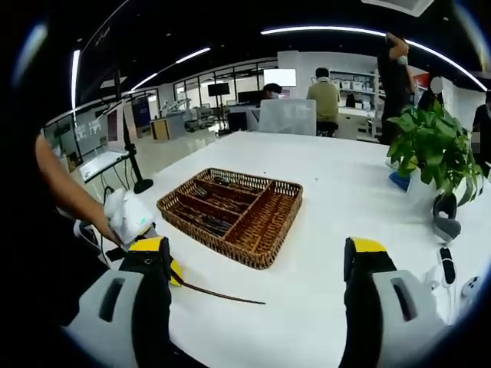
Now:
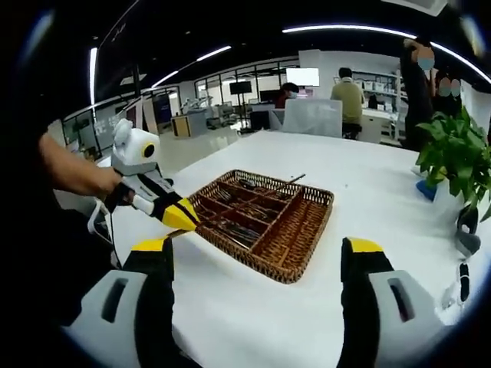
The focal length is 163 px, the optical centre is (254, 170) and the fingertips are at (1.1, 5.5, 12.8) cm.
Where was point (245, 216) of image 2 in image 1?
[219, 209]
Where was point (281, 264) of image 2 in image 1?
[253, 251]
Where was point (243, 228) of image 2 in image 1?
[218, 221]
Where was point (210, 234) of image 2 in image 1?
[188, 227]
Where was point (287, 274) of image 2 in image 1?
[258, 260]
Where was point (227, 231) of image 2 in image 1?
[203, 224]
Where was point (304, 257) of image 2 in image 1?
[274, 243]
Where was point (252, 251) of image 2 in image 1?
[225, 239]
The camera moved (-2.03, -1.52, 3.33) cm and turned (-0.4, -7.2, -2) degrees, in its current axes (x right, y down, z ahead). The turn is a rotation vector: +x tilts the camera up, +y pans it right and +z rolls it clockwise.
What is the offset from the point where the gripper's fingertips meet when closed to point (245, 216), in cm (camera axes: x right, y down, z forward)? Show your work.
Same point in image 1: (219, 209)
Lens distortion: small
Without the rotation = (219, 209) rotated by (0.4, 7.2, 2) degrees = (239, 206)
Disparity in y = 206 - 216 = -10 px
Pixels from centre = 206 - 170 = 36 px
Depth = (focal length * move down - pixels from centre * move ahead) / disparity = (163 * (-1.52) - 36 * 3.33) / (-10) = (-247.76 - 119.88) / (-10) = -367.64 / (-10) = 36.8 cm
Right of the camera ≈ -2.1 cm
Down from the camera ≈ 10.8 cm
From the fingertips = (right, down, depth) - fingertips = (-2.1, 10.8, 36.8) - (1.1, 5.5, 12.8) = (-3.2, 5.3, 24.0) cm
Would closing now pinch that exact spot? no
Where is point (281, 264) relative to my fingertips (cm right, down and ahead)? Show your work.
Same point in image 1: (253, 251)
Lens distortion: too large to triangulate
Estimated depth ≈ 26.8 cm
Right of the camera ≈ 5.1 cm
Down from the camera ≈ 17.8 cm
From the fingertips = (right, down, depth) - fingertips = (5.1, 17.8, 26.8) - (1.1, 5.5, 12.8) = (4.0, 12.3, 14.0) cm
Would closing now pinch that exact spot? no
